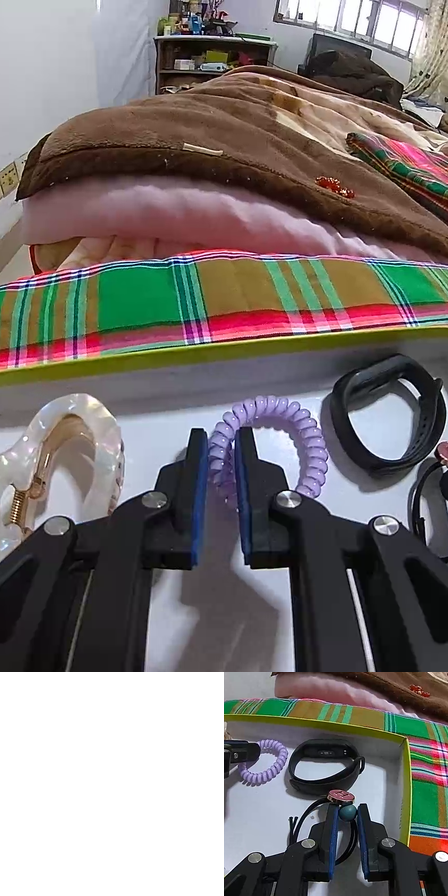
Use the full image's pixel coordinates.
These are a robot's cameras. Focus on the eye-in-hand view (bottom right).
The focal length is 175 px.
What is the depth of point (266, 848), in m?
0.113
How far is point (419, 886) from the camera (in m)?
0.047
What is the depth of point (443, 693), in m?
0.368
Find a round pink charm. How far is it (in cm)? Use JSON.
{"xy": [341, 796], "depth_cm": 12.3}
